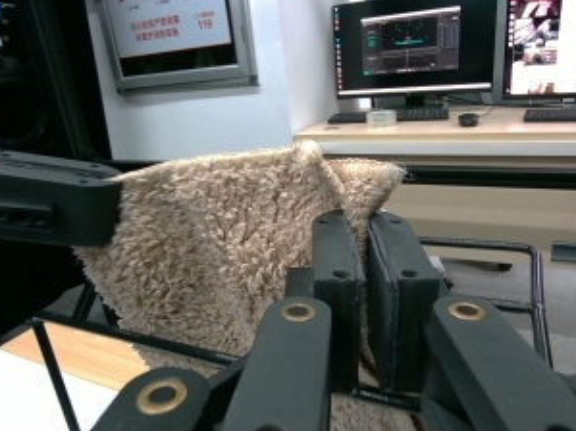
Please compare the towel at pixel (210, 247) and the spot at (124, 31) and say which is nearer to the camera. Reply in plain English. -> Looking at the towel at pixel (210, 247) and the spot at (124, 31), what sits nearer the lens is the towel at pixel (210, 247).
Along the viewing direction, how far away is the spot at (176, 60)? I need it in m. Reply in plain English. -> The camera is separated from the spot at (176, 60) by 1.51m.
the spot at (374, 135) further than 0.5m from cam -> Yes.
